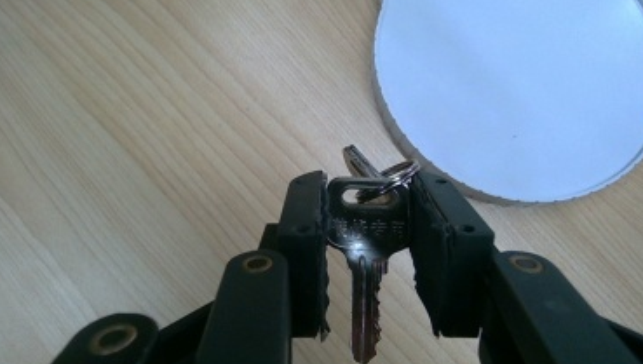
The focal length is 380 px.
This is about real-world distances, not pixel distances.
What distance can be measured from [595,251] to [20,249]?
316mm

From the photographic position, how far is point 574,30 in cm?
21.5

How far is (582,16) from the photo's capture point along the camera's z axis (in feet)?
0.710

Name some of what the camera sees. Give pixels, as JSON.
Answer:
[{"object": "ring", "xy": [396, 175]}]

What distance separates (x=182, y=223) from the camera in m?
0.212

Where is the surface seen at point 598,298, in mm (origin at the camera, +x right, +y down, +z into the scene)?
(149, 63, 197)

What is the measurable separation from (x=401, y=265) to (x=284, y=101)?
0.114 metres

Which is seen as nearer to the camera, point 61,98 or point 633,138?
point 633,138

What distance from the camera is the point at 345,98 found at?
22.2cm

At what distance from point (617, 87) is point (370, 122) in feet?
0.466

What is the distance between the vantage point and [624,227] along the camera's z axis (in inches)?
8.00

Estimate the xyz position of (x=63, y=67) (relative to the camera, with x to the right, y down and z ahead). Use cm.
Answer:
(-15.5, -6.9, 23.2)

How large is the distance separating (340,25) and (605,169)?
6.73 inches

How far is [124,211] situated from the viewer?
21.4 cm

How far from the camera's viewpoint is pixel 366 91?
0.222 metres

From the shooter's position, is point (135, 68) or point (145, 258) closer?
point (145, 258)

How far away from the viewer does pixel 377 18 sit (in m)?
0.231
